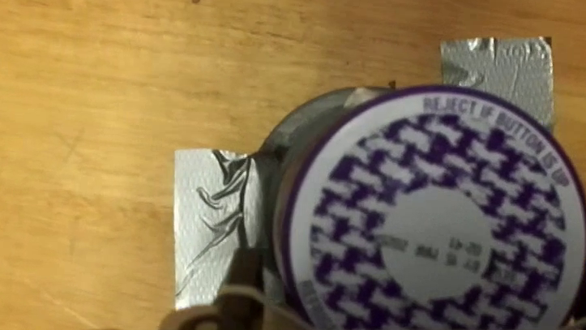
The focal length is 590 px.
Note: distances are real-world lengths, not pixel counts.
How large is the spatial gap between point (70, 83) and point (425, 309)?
0.655 ft

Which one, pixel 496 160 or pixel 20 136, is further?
pixel 20 136

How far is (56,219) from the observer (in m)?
0.26

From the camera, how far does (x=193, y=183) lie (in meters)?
0.26

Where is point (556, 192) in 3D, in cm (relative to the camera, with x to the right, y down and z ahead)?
(5.5, 0.6, 12.2)

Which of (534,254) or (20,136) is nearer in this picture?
(534,254)

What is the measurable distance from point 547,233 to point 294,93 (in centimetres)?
15.6

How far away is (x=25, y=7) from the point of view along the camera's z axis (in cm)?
26.5

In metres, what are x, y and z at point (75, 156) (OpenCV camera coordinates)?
(-0.095, -0.004, 0.264)

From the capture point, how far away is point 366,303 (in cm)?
12.3

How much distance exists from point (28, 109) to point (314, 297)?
7.57 inches

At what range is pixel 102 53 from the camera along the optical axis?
0.867 ft

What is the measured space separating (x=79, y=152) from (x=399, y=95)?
7.20 inches

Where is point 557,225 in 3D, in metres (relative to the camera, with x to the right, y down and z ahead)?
(0.055, 0.013, 0.123)

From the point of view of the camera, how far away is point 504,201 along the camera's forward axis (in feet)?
0.40

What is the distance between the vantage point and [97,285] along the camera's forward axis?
263 millimetres

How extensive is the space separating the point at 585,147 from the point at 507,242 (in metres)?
0.16

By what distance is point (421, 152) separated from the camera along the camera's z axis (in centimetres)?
12.2

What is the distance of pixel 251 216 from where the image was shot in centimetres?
26.0

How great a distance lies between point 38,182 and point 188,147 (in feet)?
0.22
